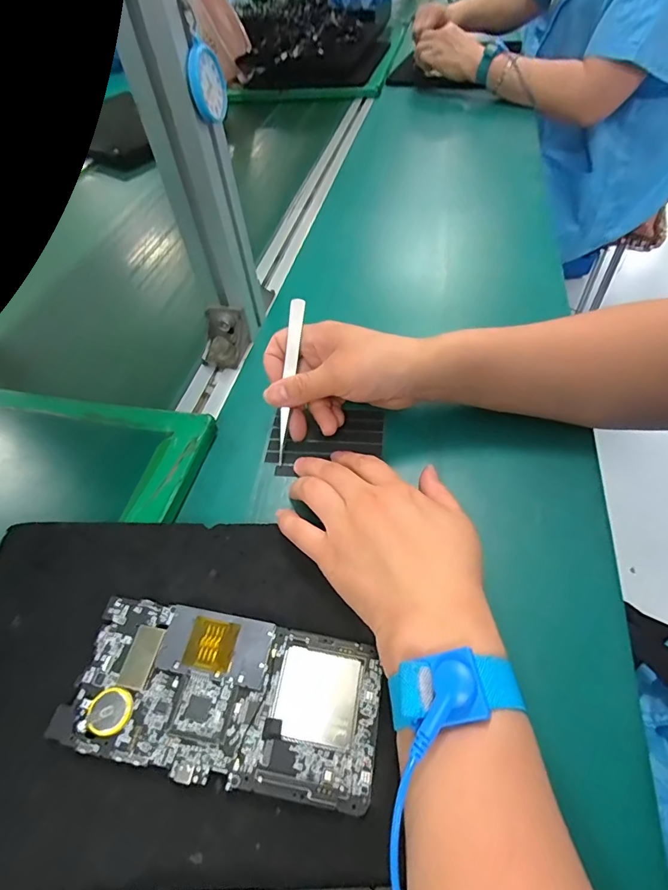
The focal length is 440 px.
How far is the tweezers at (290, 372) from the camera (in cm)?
33.8
